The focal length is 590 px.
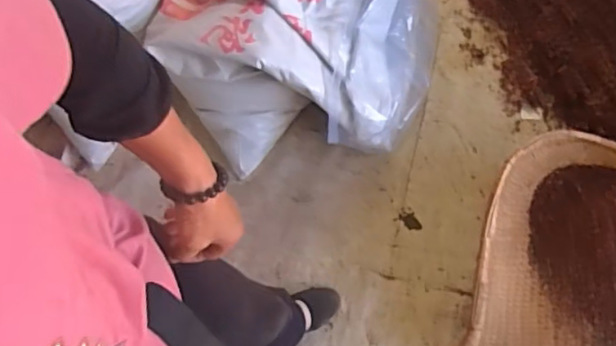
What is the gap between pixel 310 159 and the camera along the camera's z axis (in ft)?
5.125

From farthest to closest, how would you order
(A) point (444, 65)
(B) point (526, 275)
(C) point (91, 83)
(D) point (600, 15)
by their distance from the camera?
(A) point (444, 65) → (D) point (600, 15) → (B) point (526, 275) → (C) point (91, 83)

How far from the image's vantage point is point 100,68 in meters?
0.469

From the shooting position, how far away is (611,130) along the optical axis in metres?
1.349

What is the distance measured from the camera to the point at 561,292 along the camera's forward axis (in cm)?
123.6

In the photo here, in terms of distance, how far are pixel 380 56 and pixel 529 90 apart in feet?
1.381

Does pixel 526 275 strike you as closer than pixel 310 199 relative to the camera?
Yes

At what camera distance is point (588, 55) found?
141.9 centimetres

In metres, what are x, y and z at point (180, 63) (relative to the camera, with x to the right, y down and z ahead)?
(-0.295, -0.264, 1.429)

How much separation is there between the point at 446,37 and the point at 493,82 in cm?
21.8

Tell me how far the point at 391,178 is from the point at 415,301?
1.045 ft

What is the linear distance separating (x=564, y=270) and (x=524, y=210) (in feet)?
0.520

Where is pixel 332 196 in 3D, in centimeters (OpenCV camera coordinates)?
(6.8, 5.7, 151.3)

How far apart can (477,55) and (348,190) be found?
0.537m

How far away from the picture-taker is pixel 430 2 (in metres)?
1.682

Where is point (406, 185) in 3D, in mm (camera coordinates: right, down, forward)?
(252, 30, 1460)

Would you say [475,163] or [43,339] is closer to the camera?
[43,339]

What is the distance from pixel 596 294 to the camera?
47.60 inches

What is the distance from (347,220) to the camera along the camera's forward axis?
4.812ft

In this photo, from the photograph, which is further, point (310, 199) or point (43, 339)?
point (310, 199)

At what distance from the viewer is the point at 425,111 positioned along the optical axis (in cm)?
154.1

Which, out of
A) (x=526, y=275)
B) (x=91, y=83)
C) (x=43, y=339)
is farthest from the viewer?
(x=526, y=275)

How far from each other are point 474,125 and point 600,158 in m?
0.333
